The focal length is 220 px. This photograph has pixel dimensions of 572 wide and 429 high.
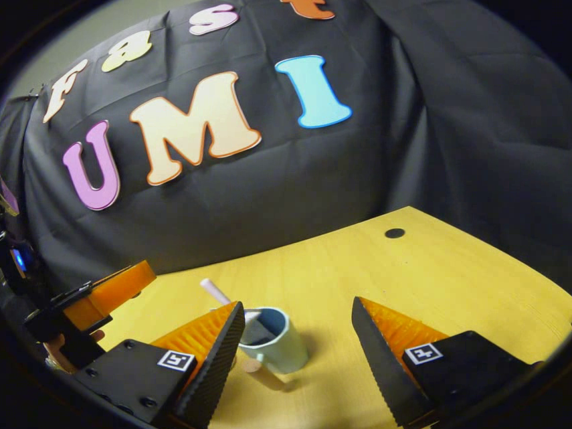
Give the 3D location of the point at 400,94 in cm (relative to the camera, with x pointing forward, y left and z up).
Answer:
(58.5, -40.8, 49.3)

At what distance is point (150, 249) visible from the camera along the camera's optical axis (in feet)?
2.128

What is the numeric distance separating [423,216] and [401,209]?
0.369 feet

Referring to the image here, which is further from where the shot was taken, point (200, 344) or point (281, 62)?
point (281, 62)

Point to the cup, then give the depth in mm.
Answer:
(275, 341), 193 mm

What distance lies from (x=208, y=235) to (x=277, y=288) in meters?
0.334

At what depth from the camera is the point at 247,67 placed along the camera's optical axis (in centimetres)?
54.7

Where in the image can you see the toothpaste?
(251, 316)

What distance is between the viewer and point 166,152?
1.898ft

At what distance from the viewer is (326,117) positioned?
1.965 ft

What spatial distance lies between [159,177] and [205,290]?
0.412 meters

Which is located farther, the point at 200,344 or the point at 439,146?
the point at 439,146

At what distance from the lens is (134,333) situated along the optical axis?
1.149 feet

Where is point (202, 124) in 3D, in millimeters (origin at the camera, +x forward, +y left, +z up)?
(576, 260, 313)

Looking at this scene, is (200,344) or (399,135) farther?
(399,135)

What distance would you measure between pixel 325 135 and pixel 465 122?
0.503 meters

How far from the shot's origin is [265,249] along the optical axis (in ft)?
2.273

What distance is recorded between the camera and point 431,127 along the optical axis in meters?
0.605

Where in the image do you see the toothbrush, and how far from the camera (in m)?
[216,292], 0.208 m

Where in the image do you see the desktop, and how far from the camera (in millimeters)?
(436, 275), 306 millimeters

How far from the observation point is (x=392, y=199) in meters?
0.682
